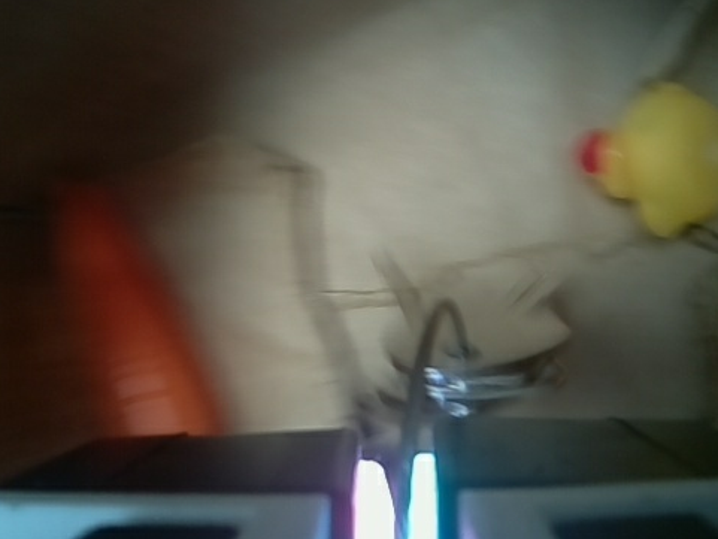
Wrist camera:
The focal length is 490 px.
From where the picture was taken, the surface at 111,354 is about 16.3 centimetres away.
Of the surface at 521,275 and the surface at 187,368, the shallower in depth is the surface at 521,275.
distance from the surface at 521,275 to the surface at 187,368 is roughly 11.6 centimetres
The depth of the surface at 284,167 is 16.3 centimetres.
In this image, the depth of the surface at 569,403 is roughly 14.3 centimetres.
